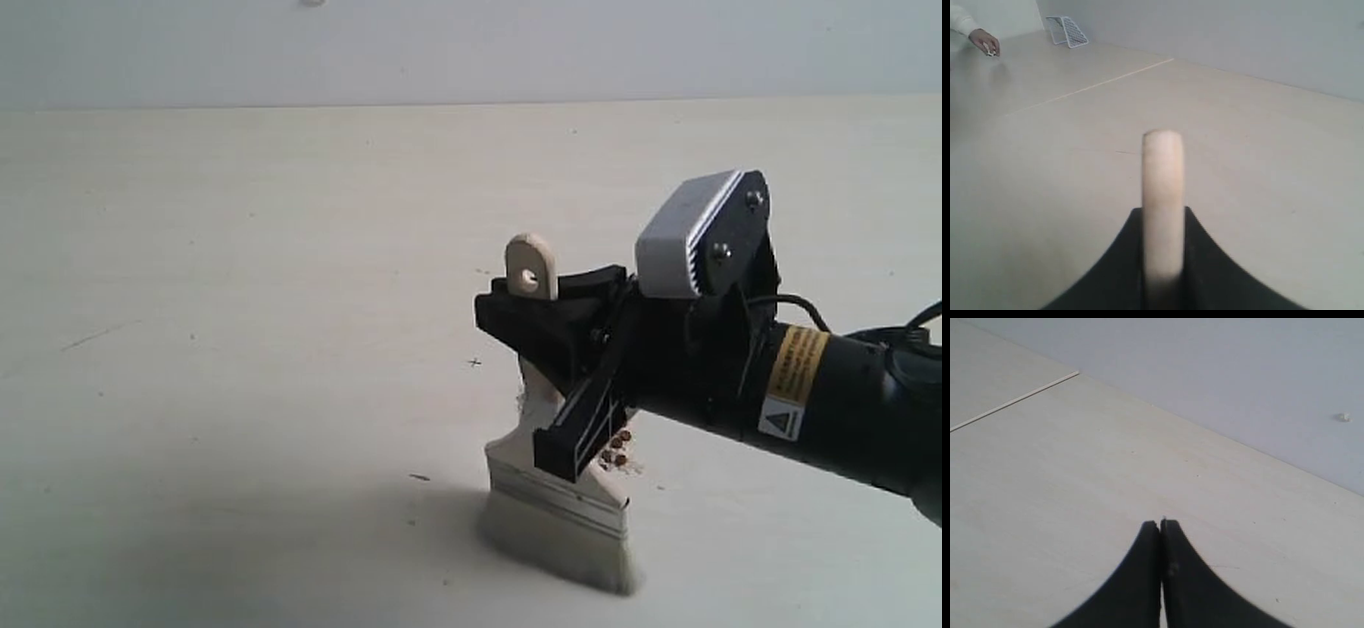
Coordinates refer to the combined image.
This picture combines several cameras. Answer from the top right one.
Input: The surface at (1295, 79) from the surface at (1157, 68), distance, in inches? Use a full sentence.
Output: A string stretched from the surface at (1295, 79) to the surface at (1157, 68) would measure 15.0 inches.
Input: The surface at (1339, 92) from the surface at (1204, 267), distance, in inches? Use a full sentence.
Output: A string stretched from the surface at (1339, 92) to the surface at (1204, 267) would measure 22.6 inches.
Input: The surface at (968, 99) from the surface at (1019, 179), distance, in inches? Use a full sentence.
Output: A string stretched from the surface at (968, 99) to the surface at (1019, 179) would measure 21.9 inches.
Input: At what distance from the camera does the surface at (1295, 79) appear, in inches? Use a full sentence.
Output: The estimated depth of the surface at (1295, 79) from the camera is 24.2 inches.
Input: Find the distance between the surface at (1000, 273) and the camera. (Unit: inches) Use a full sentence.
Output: The camera sees the surface at (1000, 273) at a depth of 13.1 inches.
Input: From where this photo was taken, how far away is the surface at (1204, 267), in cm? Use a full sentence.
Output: From the viewpoint of this photo, the surface at (1204, 267) is 7.7 centimetres away.
